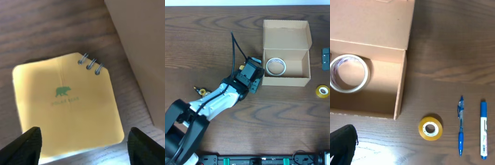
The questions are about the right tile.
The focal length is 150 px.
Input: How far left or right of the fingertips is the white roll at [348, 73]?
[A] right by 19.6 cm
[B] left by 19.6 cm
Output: B
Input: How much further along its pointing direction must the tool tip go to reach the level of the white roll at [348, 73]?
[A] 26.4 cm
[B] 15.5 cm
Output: A
